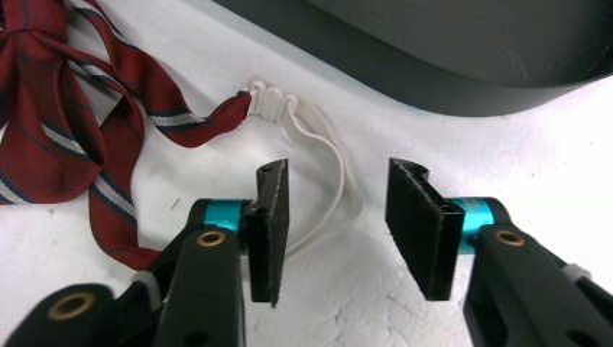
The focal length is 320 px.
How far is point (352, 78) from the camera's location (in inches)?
4.92

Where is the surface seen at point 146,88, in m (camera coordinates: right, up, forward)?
(-0.055, 0.029, 0.107)

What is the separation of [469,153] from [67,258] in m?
0.154

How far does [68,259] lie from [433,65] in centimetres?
14.0

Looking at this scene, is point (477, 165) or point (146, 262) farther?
point (477, 165)

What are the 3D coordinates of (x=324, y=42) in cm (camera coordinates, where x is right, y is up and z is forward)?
(0.7, 4.6, 11.2)

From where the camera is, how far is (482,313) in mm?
65

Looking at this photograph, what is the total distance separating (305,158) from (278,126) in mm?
16

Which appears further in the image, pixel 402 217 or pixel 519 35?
pixel 519 35

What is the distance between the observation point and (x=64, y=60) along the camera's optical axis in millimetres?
103

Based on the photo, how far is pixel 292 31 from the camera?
115 millimetres

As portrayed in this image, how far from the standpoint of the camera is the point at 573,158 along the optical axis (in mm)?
124

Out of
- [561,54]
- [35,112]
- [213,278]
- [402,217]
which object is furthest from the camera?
[561,54]

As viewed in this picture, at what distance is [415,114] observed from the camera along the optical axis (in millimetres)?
124

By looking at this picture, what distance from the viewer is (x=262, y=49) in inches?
4.94

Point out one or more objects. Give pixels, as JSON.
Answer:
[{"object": "bow tie", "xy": [65, 130]}]

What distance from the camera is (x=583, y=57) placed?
0.129 metres

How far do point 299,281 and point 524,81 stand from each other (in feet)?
0.392
